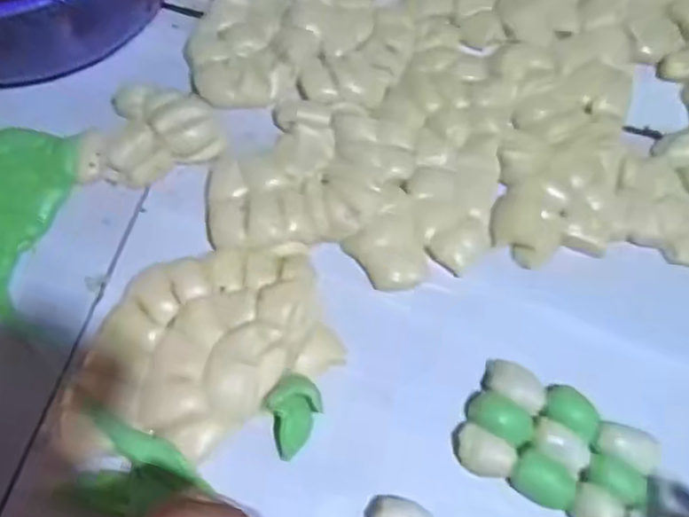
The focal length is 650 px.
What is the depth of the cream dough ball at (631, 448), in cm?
46.7
